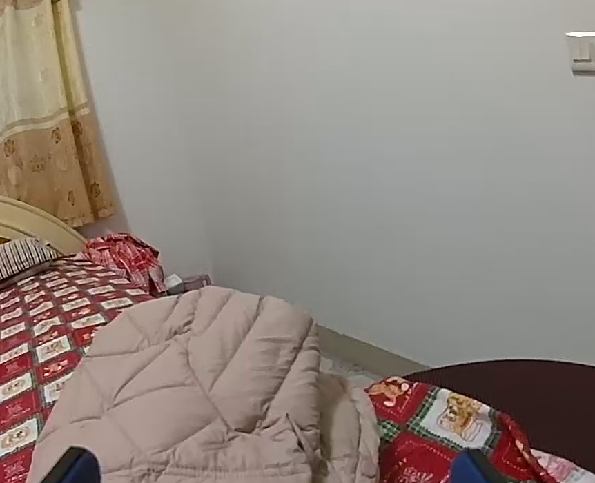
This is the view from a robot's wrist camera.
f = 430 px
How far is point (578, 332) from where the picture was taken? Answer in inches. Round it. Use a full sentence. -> Point (578, 332) is at a depth of 35 inches.
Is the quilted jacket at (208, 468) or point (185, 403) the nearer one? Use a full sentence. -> Between the quilted jacket at (208, 468) and point (185, 403), the one that comes first in depth is the quilted jacket at (208, 468).
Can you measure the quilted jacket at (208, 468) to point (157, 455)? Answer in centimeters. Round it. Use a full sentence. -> In the real scene, the quilted jacket at (208, 468) and point (157, 455) are separated by 4 centimeters, point to point.
